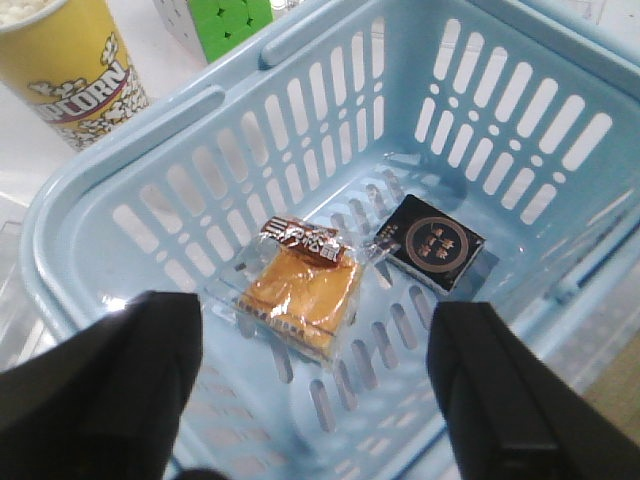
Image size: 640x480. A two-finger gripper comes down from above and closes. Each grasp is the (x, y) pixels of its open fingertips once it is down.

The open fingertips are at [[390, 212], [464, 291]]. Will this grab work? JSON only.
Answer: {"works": true}

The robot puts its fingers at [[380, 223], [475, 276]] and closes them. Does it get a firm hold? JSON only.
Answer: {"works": true}

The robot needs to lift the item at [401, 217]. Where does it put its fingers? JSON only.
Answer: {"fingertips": [[380, 224], [475, 276]]}

